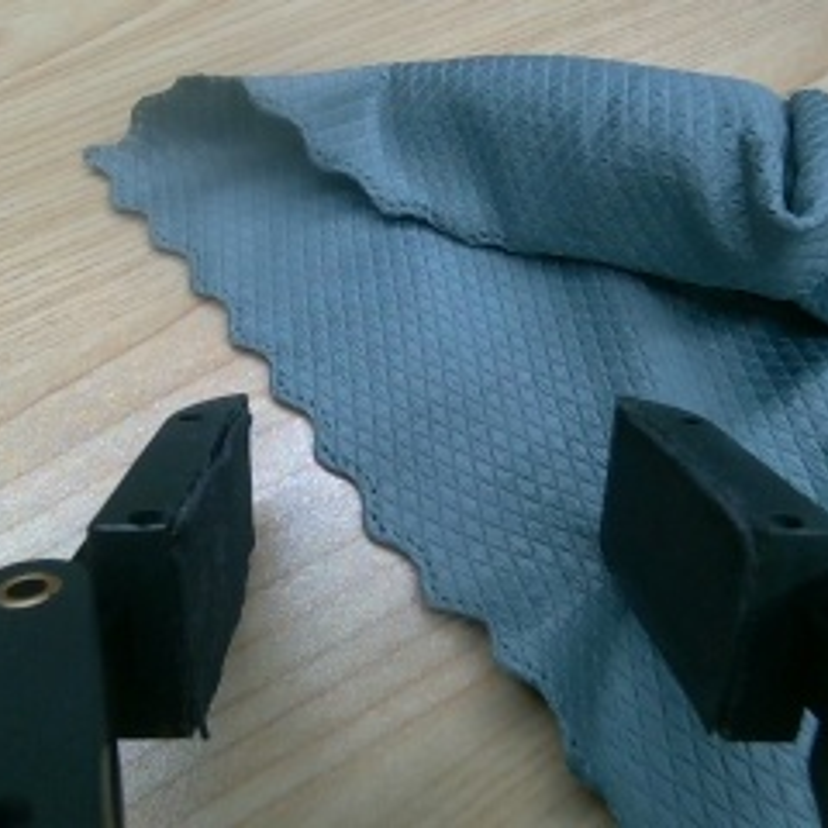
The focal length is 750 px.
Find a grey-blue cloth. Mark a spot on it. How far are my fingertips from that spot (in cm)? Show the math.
Where the fingertips would meet: pixel (423, 464), depth ~ 11.4 cm
Grey-blue cloth: pixel (501, 239), depth ~ 13.6 cm
Ahead = object depth - fingertip depth = 13.6 - 11.4 = 2.2 cm
Right of the fingertips ~ 1.6 cm
Down from the fingertips ~ -3.9 cm
Straight-line distance = sqrt(ahead**2 + right**2 + down**2) = sqrt(2.2**2 + 1.6**2 + (-3.9)**2) = 4.8 cm
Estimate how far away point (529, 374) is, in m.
0.12
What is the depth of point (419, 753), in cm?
9.4
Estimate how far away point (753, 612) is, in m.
0.07
